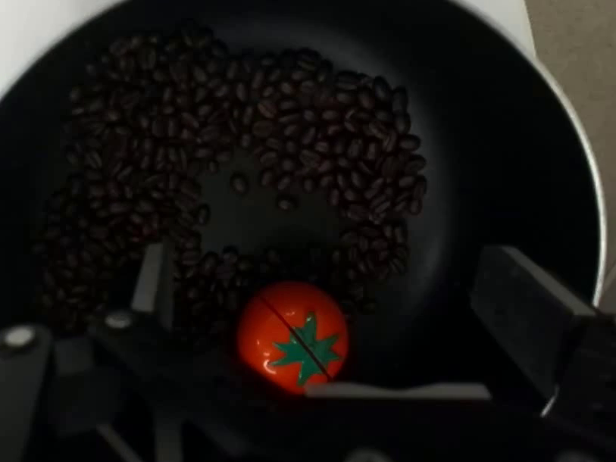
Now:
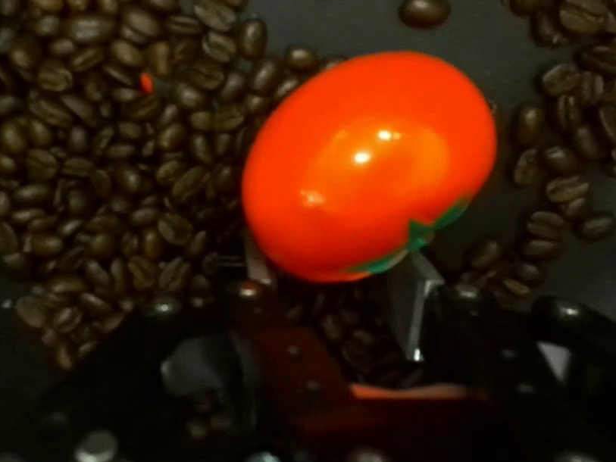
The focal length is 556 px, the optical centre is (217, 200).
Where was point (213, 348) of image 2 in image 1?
on the gripper
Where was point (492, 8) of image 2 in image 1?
[318, 204]
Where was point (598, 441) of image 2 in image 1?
on the gripper
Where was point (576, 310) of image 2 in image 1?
on the gripper
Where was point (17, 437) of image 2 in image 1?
on the gripper
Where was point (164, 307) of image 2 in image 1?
on the gripper
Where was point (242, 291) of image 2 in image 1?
on the gripper
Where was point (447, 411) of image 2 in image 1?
on the gripper
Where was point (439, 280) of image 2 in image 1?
on the gripper
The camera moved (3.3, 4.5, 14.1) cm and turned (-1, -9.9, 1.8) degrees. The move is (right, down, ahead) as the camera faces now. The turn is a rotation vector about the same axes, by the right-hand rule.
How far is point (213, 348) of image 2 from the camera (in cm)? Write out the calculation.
In image 1: it moves with the camera, so can't triangulate
Depth ≈ 11.7 cm
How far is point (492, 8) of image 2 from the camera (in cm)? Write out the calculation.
In image 1: (318, 204)
Lens distortion: small
With the camera's turn undone = (318, 204) rotated by (1, 9.9, -1.8) degrees = (421, 189)
Parallax in y = 189 - 8 = 181 px
Pixels from centre = 189 - 200 = -11 px
Depth = (focal length · move down - pixels from centre · move ahead) / parallax = (556 · 4.5 - (-11) · 14.1) / 181 = (2502 - (-155.1)) / 181 = 2657.1 / 181 = 14.7 cm
